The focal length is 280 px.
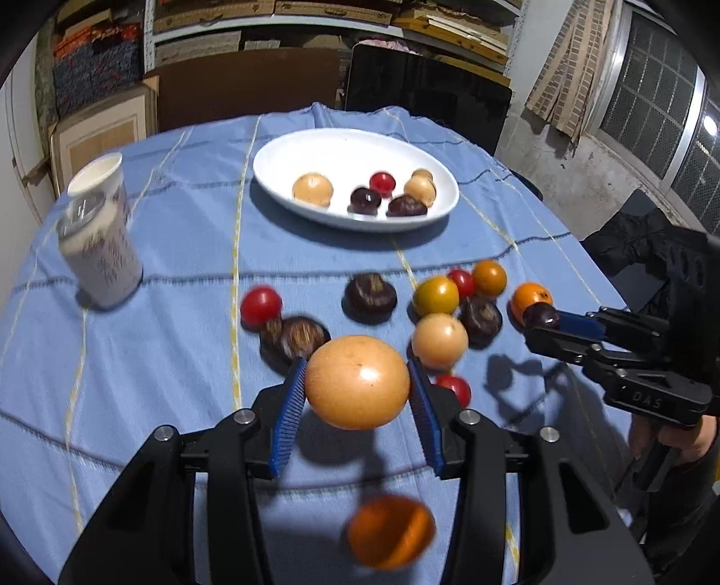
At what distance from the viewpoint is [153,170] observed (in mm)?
320

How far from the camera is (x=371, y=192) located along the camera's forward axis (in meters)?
0.28

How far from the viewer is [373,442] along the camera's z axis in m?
0.16

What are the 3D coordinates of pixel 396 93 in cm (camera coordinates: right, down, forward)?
(19.3, -96.0, 104.0)

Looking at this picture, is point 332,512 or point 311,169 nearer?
point 332,512

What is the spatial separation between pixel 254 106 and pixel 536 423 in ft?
4.52

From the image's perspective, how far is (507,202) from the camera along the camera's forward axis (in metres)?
0.39

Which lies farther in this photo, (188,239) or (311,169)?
(311,169)

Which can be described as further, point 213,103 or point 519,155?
point 519,155

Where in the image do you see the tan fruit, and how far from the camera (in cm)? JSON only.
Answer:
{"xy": [357, 383], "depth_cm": 9.9}

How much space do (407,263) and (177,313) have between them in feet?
0.70

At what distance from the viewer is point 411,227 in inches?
10.50

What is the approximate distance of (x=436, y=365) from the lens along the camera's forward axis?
188 mm

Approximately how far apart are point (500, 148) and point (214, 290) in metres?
1.91

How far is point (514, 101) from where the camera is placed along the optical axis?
1194 millimetres

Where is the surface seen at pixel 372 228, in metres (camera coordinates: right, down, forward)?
(0.016, -0.064, 0.255)

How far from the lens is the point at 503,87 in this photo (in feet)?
3.52

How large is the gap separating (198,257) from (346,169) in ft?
0.78
